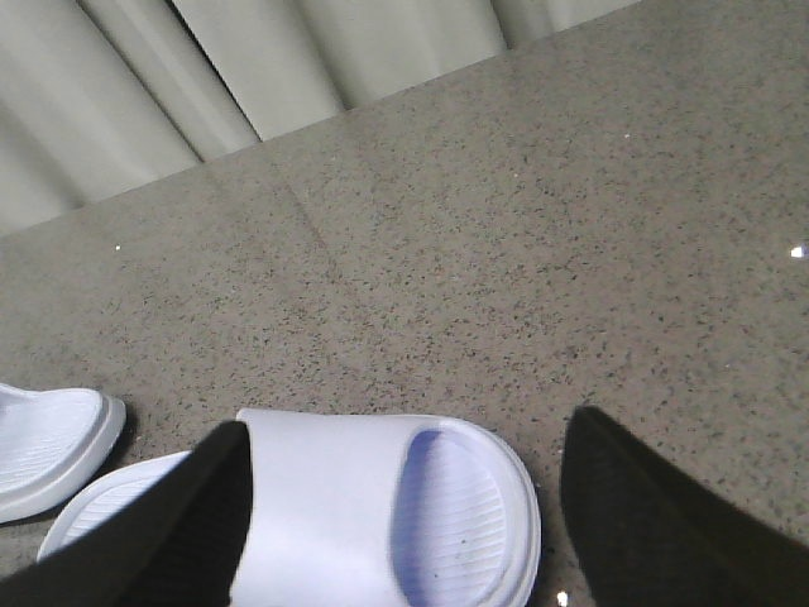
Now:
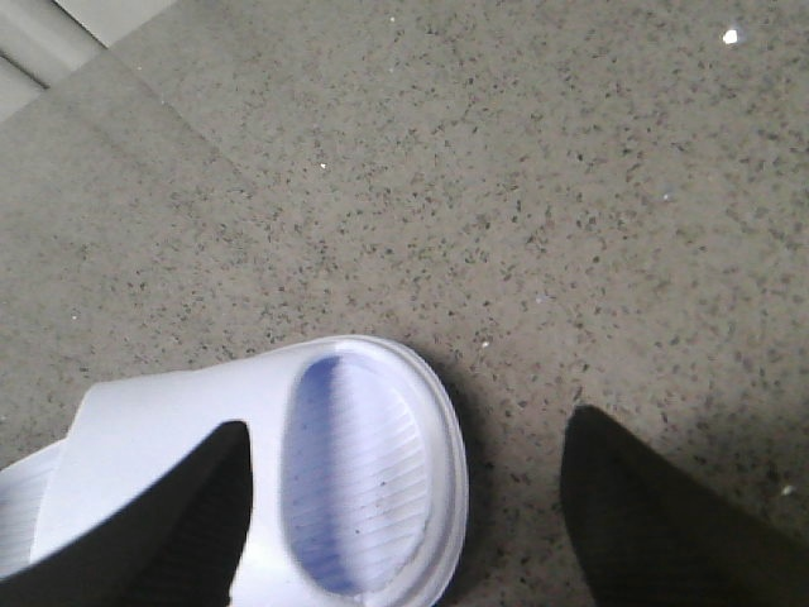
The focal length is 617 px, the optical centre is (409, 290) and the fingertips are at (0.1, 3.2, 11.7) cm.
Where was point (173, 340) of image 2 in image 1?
[287, 392]
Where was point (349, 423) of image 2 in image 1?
[440, 488]
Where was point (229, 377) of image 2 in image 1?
[355, 427]
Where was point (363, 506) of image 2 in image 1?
[444, 556]
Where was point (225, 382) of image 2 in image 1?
[352, 431]
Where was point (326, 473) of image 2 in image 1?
[414, 524]
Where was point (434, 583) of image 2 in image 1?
out of view
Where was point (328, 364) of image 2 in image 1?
[429, 436]
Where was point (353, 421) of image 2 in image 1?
[443, 487]
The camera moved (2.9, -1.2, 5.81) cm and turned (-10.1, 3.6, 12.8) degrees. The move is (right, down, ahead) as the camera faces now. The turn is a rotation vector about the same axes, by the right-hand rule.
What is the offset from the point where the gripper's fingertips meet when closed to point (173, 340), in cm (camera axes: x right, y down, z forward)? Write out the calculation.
In image 1: (287, 392)
Lens distortion: small
With the camera's turn undone = (287, 392) rotated by (10.1, -3.6, -12.8) degrees = (262, 312)
Parallax in x = 262 - 173 = 89 px
Pixels from centre = 262 - 409 = -147 px
Depth = (focal length · move right - pixels from centre · move ahead) / parallax = (617 · 2.9 - (-147) · 5.81) / 89 = (1789.3 - (-854.07)) / 89 = 2643.37 / 89 = 29.7 cm
Right of the camera = (x - centre x) · depth / focal length = (173 - 409) · 29.7 / 617 = -11.4 cm
Down from the camera = (y - centre y) · depth / focal length = (340 - 290) · 29.7 / 617 = 2.4 cm
From the fingertips = (right, down, depth) - fingertips = (-11.4, 2.4, 29.7) - (0.1, 3.2, 11.7) = (-11.5, -0.8, 18.0) cm
Between the fingers? no
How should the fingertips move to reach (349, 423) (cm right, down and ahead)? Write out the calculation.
In image 1: (440, 488)
Lens distortion: small
With the camera's turn undone = (440, 488) rotated by (10.1, -3.6, -12.8) degrees = (430, 367)
Parallax in x = 430 - 349 = 81 px
Pixels from centre = 430 - 409 = 21 px
Depth = (focal length · move right - pixels from centre · move ahead) / parallax = (617 · 2.9 - 21 · 5.81) / 81 = (1789.3 - 122.01) / 81 = 1667.29 / 81 = 20.6 cm
Right of the camera = (x - centre x) · depth / focal length = (349 - 409) · 20.6 / 617 = -2.0 cm
Down from the camera = (y - centre y) · depth / focal length = (423 - 290) · 20.6 / 617 = 4.4 cm
From the fingertips = (right, down, depth) - fingertips = (-2.0, 4.4, 20.6) - (0.1, 3.2, 11.7) = (-2.1, 1.2, 8.9) cm
Between the fingers? no
